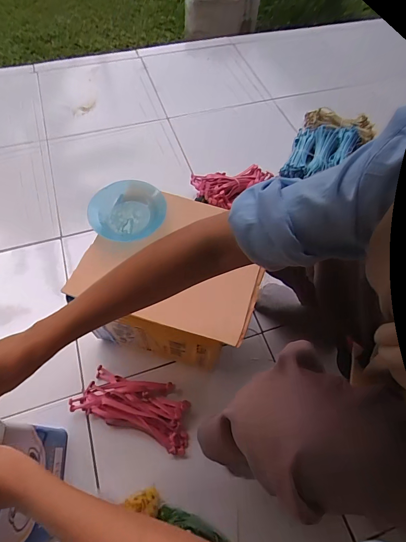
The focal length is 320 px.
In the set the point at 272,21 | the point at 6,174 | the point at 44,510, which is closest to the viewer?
the point at 44,510

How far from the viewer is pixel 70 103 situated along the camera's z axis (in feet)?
3.849

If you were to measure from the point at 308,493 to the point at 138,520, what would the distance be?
0.153m

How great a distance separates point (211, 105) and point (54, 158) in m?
0.738

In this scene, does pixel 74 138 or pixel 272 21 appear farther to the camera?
pixel 272 21

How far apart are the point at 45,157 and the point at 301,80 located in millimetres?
1166

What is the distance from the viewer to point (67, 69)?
3.668 feet

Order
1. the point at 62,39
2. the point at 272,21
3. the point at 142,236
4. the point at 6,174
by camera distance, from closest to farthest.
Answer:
the point at 142,236
the point at 6,174
the point at 62,39
the point at 272,21

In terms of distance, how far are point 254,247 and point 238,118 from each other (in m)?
1.015

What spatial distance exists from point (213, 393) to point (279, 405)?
16.37 inches

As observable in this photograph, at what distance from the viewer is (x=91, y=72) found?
1.110 m

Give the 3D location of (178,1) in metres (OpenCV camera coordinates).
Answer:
(-0.153, -1.699, 2.002)

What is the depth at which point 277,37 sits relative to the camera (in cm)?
133.2

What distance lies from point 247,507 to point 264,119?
1.191 metres

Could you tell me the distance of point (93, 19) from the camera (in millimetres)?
1697

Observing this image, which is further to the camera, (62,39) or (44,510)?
(62,39)

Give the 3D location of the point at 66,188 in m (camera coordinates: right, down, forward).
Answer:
(-0.517, -0.310, 1.200)

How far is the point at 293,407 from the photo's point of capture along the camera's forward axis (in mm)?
273

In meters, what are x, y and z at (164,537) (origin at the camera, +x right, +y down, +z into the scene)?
(-0.030, 0.206, 0.246)

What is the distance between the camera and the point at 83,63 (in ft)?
3.713

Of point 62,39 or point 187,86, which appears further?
point 62,39

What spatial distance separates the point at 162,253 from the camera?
0.319 m

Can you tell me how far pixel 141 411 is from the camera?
0.590 m
